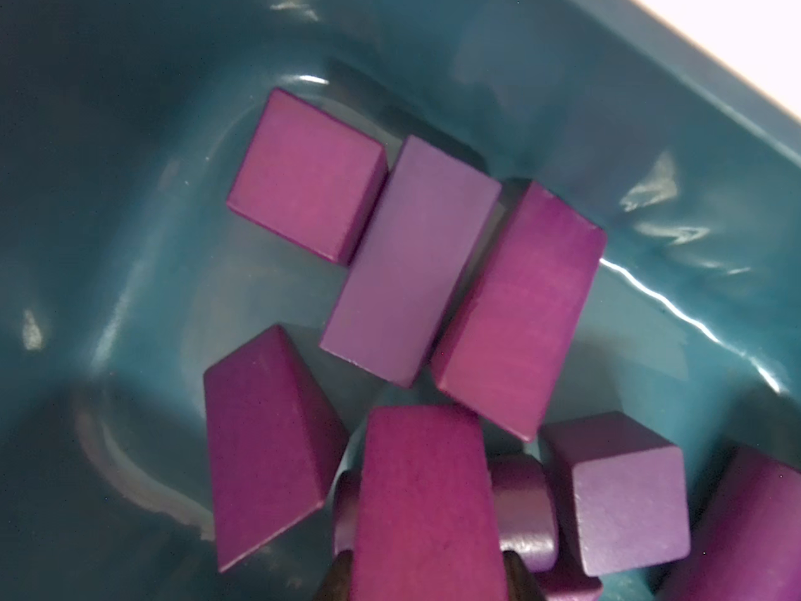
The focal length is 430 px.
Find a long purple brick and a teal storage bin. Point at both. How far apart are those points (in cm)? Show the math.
Long purple brick: pixel (501, 352), depth ≈ 11.7 cm
Teal storage bin: pixel (41, 272), depth ≈ 10.4 cm
Offset across the image ≈ 11.6 cm
Depth offset = 11.7 − 10.4 = 1.3 cm
Distance = √(offset across the image² + depth offset²) = √(11.6² + 1.3²) = 11.7 cm
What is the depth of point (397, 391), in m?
0.138
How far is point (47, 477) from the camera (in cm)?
11.7
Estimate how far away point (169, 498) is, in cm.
13.6
